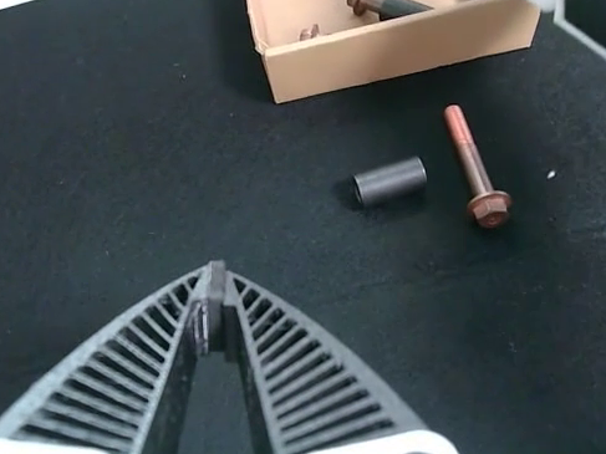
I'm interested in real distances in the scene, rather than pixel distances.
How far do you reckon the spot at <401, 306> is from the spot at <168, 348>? 17.4cm
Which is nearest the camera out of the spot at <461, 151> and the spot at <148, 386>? the spot at <148, 386>
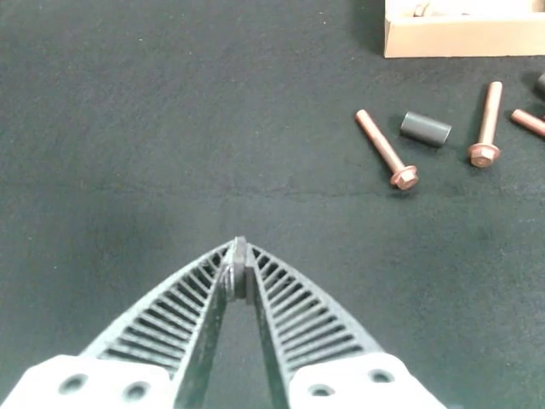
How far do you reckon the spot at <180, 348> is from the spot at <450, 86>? 30.4cm
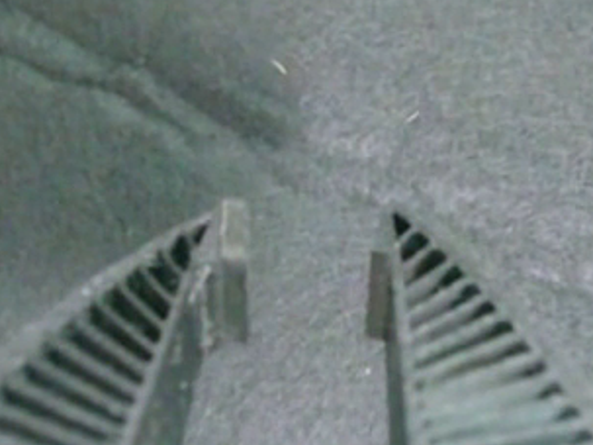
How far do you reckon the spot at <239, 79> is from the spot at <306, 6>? 2.0cm
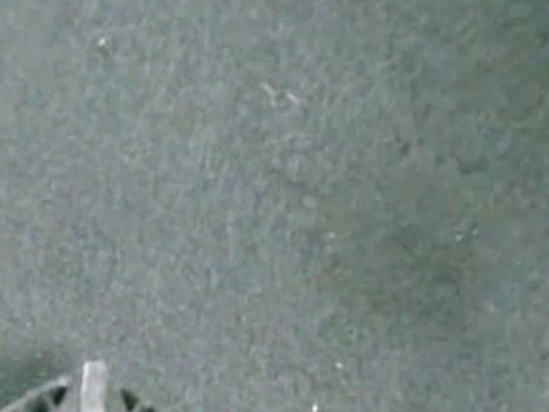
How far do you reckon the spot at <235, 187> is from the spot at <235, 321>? 2.3cm
